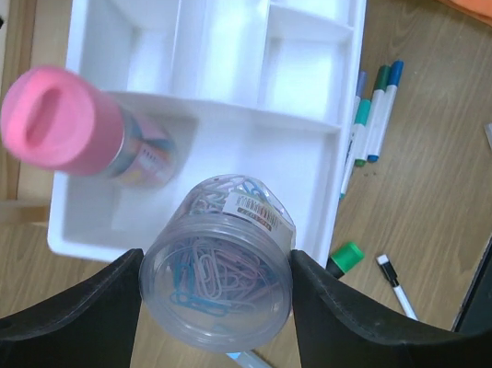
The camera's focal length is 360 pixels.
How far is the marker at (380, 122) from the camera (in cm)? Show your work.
Real size ≈ 12.4 cm
Opposite edges: (369, 161), (399, 61)
Size in pixels = √((399 − 369)² + (161 − 61)²) = 104 px
Depth = focal length × real size ÷ size in pixels = 360 × 12.4 ÷ 104 = 42.9 cm
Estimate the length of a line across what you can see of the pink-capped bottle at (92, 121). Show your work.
Real size ≈ 3.8 cm
Opposite edges: (79, 175), (100, 91)
Size in pixels = √((100 − 79)² + (175 − 91)²) = 87 px
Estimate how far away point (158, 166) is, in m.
0.226
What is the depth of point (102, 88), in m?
0.232
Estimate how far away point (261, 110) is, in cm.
21.7
